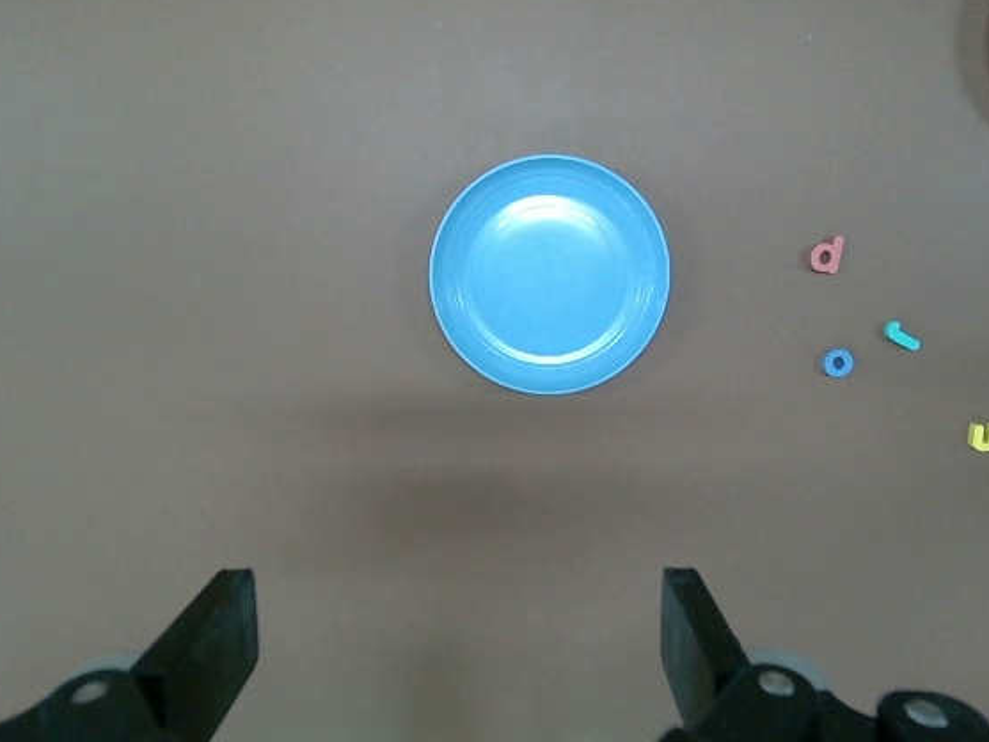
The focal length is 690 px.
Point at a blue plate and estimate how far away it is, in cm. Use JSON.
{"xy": [551, 276], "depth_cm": 58.3}
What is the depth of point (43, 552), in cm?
62.0
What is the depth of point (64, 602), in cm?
62.6
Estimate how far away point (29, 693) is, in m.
0.636
